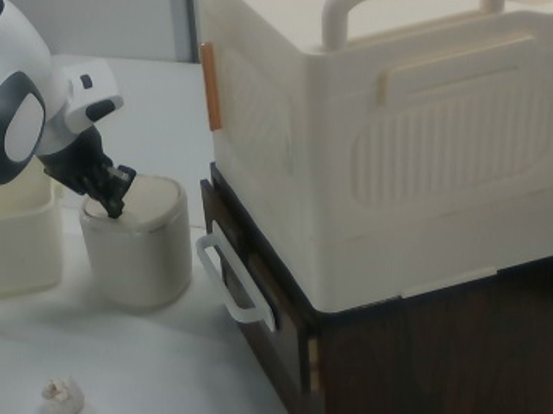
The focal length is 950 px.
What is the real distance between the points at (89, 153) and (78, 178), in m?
0.070
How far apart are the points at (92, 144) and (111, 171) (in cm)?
4.6
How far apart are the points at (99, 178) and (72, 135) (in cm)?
9.6
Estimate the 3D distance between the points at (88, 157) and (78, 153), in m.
0.015
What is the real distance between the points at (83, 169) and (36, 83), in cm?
14.6
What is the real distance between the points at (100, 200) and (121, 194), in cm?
6.0
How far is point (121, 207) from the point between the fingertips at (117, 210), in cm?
1.6
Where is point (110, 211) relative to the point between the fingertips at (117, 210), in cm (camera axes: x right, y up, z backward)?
-0.9, -0.3, 1.4
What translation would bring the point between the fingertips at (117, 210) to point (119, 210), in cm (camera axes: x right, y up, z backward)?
0.3, -0.1, 2.0
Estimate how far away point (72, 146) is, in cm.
104.2
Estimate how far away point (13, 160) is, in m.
0.916
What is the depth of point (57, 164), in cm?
105.8
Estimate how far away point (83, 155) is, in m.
1.058
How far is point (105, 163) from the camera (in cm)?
109.4
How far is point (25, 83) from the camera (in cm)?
92.2
